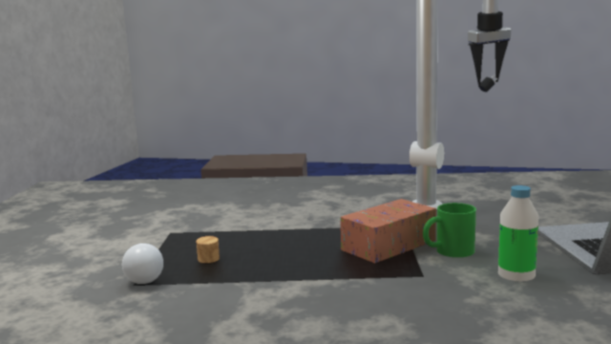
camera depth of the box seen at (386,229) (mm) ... 1102
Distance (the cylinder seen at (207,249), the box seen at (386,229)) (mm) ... 322
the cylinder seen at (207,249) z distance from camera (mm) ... 1125
